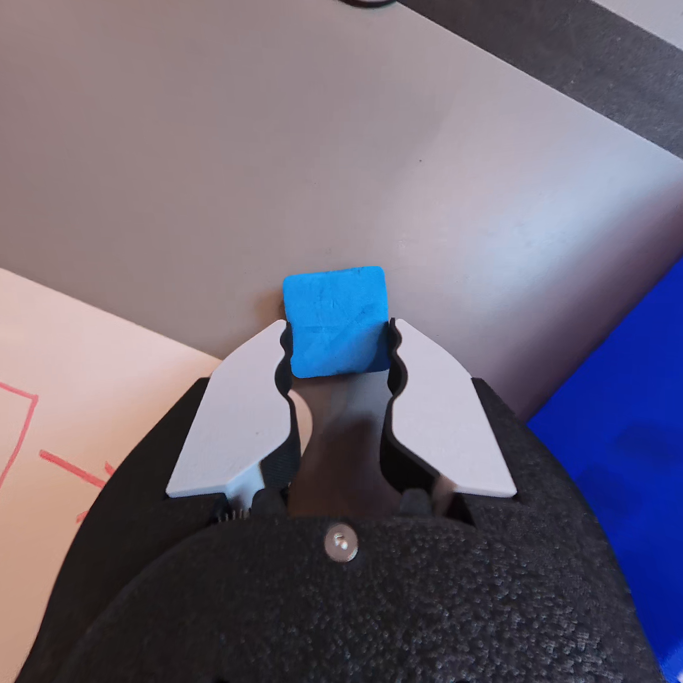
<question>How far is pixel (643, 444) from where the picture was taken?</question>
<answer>Roughly 9.6 centimetres</answer>
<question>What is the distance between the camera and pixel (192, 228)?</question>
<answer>Roughly 15.8 centimetres</answer>
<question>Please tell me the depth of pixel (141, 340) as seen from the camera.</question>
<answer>Roughly 15.9 centimetres</answer>
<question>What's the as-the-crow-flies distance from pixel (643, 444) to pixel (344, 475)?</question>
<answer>Roughly 12.6 centimetres</answer>
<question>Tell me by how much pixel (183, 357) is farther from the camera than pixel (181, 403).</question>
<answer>Roughly 7.7 centimetres</answer>
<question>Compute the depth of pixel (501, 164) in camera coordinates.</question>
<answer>Roughly 15.5 centimetres</answer>
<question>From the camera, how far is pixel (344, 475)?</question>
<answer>Roughly 16.2 centimetres</answer>
